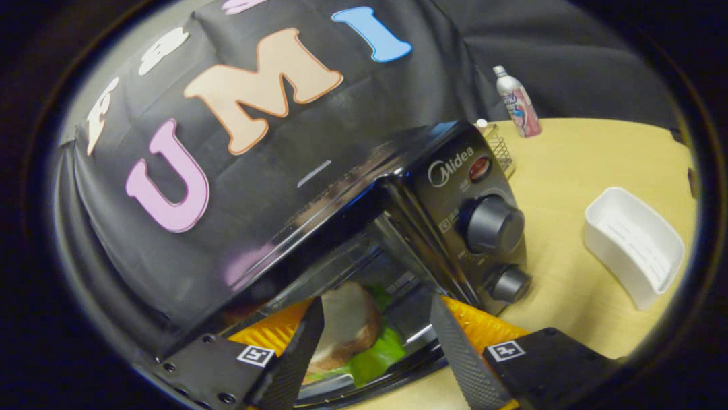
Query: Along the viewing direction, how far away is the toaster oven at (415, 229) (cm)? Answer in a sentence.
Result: That's 8.9 centimetres.
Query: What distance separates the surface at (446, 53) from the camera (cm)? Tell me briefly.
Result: Roughly 56.7 centimetres from the viewpoint.
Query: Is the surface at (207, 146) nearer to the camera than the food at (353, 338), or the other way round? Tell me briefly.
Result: Closer: the food at (353, 338)
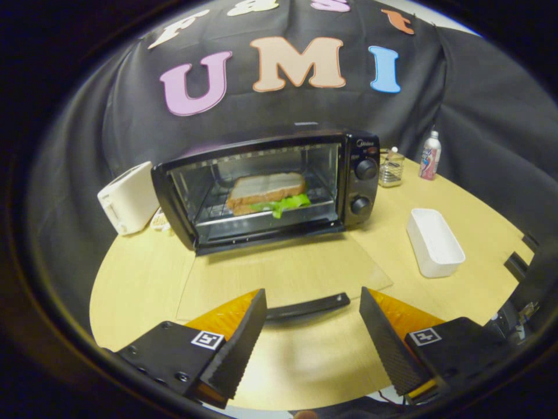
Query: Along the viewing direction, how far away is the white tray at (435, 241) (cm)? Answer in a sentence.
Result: That's 24.7 centimetres.
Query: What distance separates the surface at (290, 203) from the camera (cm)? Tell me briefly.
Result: Roughly 28.2 centimetres from the viewpoint.
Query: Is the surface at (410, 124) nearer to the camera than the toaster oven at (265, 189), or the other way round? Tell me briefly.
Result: Closer: the toaster oven at (265, 189)
